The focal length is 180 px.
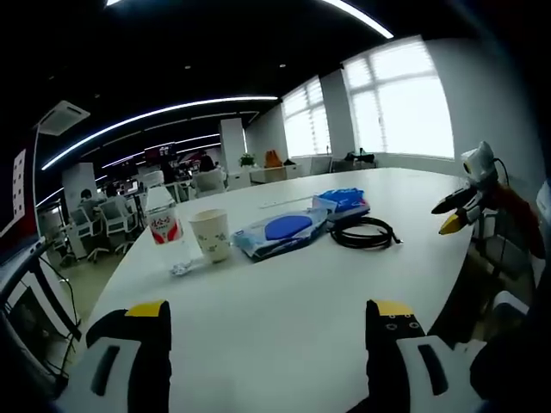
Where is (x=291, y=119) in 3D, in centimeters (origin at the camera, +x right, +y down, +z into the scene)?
(50.1, -265.9, 437.2)

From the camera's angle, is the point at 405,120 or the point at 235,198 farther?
the point at 405,120

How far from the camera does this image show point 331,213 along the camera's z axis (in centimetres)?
41.4

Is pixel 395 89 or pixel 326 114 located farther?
pixel 326 114

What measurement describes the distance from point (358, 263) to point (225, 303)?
198 millimetres

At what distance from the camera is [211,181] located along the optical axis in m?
2.98

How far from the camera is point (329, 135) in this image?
333.7cm

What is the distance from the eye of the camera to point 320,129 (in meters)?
3.55

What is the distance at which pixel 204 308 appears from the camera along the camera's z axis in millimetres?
201

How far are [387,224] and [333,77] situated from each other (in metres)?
3.73

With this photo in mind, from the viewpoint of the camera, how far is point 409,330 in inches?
2.20

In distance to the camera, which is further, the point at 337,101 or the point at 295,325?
the point at 337,101

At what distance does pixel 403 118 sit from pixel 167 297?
3000 mm

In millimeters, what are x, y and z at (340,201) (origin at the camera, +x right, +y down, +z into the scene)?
(165, -39, 421)

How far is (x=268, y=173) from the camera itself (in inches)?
146.72

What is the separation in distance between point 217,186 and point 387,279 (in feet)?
10.19

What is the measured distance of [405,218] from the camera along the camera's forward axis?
1.207 ft

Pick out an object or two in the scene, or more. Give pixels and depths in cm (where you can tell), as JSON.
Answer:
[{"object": "big white table", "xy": [284, 301], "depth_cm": 20.3}, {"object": "paper cup", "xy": [212, 235], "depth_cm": 29.4}, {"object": "water bottle", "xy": [162, 224]}, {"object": "black cable", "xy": [362, 233]}, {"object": "blue plastic bag", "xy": [343, 200], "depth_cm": 42.3}, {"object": "small crumpled wrapper", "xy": [182, 268], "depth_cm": 28.4}]
